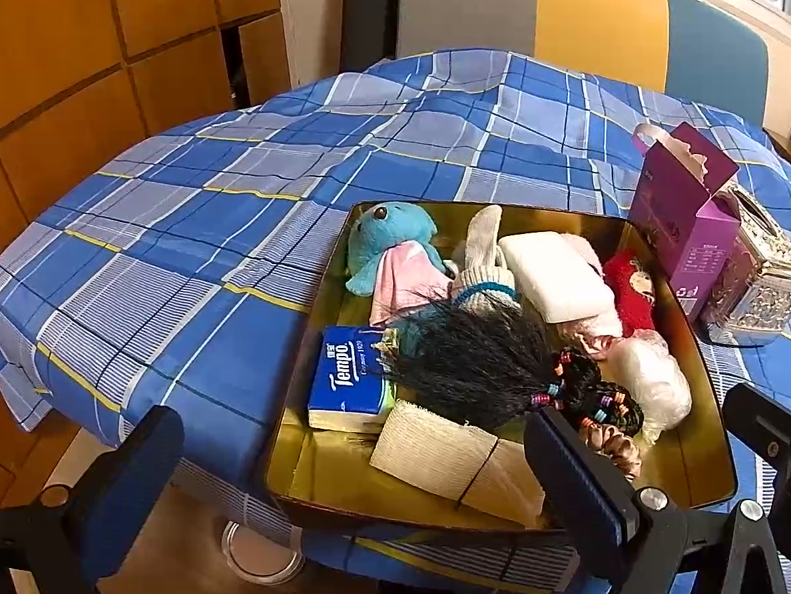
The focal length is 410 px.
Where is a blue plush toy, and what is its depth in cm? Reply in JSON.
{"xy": [391, 224], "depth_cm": 31.5}
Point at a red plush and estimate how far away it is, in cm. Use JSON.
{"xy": [631, 287], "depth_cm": 28.1}
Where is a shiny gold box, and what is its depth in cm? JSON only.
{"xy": [321, 480], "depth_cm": 23.4}
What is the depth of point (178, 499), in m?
0.680
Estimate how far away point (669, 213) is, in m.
0.262
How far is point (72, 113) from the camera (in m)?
0.645
